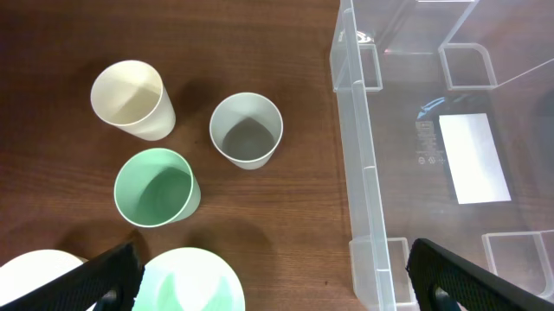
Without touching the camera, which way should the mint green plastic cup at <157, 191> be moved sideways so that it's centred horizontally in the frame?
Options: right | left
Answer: right
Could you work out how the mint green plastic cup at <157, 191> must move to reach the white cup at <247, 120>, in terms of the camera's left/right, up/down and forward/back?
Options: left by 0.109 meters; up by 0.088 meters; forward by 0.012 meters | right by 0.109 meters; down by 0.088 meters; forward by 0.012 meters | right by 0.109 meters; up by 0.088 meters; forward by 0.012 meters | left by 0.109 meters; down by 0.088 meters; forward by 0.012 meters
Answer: right by 0.109 meters; up by 0.088 meters; forward by 0.012 meters
